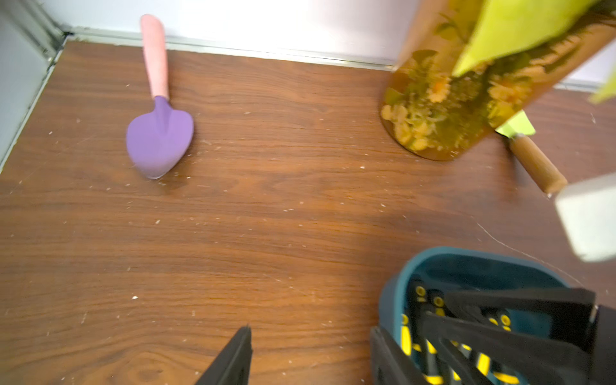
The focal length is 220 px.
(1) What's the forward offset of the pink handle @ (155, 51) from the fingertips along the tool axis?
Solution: About 27.4 centimeters.
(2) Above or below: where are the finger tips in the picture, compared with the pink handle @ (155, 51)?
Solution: Below.
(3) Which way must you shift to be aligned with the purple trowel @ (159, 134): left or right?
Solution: Left.
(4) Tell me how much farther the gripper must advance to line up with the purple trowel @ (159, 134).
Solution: About 20.1 centimeters.
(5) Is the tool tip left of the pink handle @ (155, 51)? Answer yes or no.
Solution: No.
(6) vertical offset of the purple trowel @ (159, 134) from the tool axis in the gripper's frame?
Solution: Up 4.6 centimeters.
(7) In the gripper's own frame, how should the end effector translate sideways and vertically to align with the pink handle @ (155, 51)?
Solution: Left 19.8 centimeters, up 13.1 centimeters.
